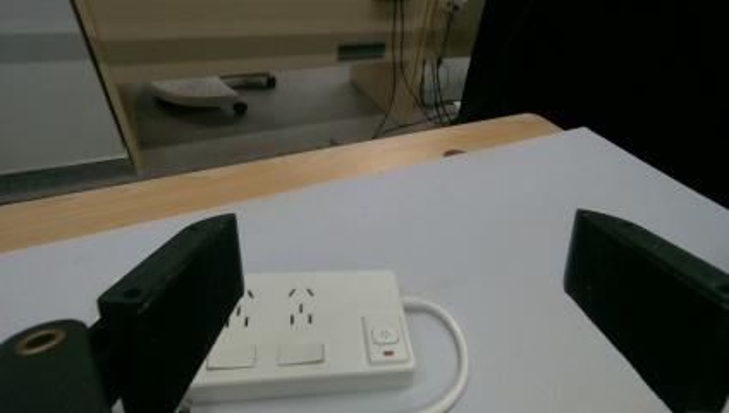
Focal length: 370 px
From the lens, the white power strip near (318, 331) is about 0.9 feet away.
In this photo, of the surface at (578, 293) and the surface at (399, 54), the more distant one is the surface at (399, 54).
Between the surface at (55, 100) and the surface at (279, 105), the greater distance from the camera belongs to the surface at (279, 105).
